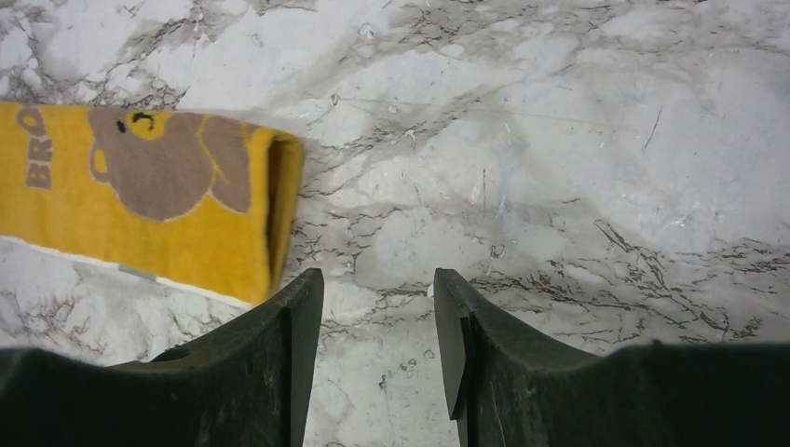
The approach depth from the fingertips to the yellow cloth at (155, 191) is about 0.134 m.
Relative to my fingers, the yellow cloth is on my left.
